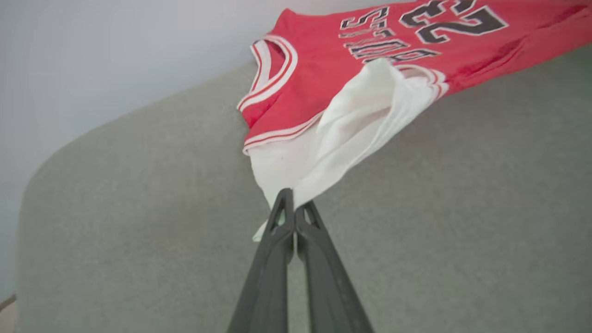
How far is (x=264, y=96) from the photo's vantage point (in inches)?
10.60

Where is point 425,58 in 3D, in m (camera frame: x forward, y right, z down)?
(0.268, 0.150, -0.119)

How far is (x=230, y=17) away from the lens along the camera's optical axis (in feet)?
1.118

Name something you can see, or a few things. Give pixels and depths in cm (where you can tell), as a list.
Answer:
- pale wall (93, 55): 32.2 cm
- white sleeve (351, 134)

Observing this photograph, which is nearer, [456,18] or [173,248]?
[173,248]

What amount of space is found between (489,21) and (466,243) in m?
0.305

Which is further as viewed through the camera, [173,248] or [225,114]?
[225,114]

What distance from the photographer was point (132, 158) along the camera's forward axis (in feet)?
0.849

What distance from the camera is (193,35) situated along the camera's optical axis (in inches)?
13.68

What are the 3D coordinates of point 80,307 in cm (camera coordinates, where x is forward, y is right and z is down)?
(20.0, -20.4, 13.8)

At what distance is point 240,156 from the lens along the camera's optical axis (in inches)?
9.59

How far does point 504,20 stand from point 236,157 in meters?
0.393

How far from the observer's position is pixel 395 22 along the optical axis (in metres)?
0.328

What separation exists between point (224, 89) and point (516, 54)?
0.348m

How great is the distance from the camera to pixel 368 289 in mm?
182

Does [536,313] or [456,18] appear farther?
[456,18]

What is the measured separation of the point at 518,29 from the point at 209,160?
0.412 m

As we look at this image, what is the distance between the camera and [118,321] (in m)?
0.191
